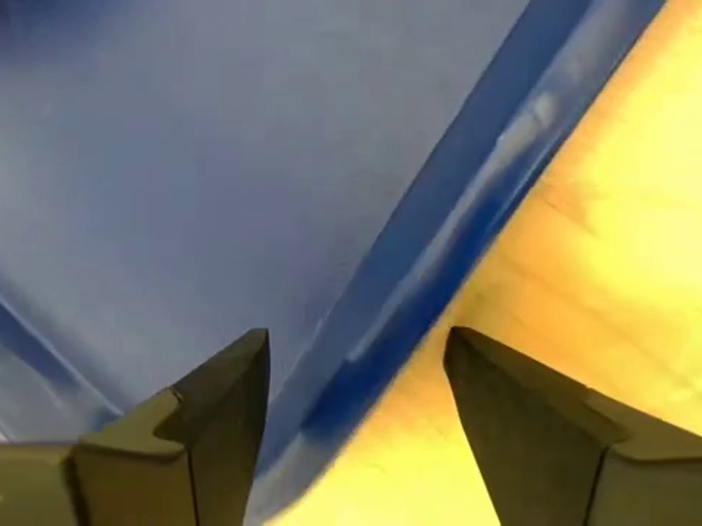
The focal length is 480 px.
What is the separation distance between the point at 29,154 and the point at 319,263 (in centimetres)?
10.1

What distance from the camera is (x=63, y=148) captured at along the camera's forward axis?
5.33 inches

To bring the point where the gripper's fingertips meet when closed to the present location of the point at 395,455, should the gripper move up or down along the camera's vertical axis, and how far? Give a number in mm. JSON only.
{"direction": "down", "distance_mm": 26}

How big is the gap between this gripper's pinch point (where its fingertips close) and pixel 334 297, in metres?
0.014

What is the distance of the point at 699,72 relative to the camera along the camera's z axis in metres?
0.092

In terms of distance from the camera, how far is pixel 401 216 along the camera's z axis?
0.359 feet

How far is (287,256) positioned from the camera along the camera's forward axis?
119 millimetres

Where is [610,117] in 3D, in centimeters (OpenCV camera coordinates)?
(5.1, -2.9, 9.7)

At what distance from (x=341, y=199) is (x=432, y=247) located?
25mm

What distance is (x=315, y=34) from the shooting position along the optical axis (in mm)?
112

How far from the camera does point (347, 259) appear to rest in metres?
0.115

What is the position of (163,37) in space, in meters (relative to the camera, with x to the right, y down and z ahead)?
(-0.050, -0.061, 0.123)

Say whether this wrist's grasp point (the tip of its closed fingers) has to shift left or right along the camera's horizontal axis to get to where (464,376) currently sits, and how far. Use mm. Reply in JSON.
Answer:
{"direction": "right", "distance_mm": 22}

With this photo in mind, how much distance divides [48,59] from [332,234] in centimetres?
10.3

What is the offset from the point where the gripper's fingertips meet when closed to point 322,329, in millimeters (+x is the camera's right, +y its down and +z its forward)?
(-9, -3, 9)

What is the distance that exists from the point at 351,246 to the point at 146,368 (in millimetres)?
73

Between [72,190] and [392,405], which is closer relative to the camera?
[392,405]

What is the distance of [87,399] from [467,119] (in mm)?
135

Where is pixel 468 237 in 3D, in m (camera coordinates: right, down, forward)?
(0.025, -0.005, 0.103)

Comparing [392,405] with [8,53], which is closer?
[392,405]

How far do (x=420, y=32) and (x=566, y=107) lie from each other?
3.5 cm

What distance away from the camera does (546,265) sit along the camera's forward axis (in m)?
0.102

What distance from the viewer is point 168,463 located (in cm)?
5.0

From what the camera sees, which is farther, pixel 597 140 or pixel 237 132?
pixel 237 132

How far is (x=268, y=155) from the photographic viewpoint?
118 millimetres
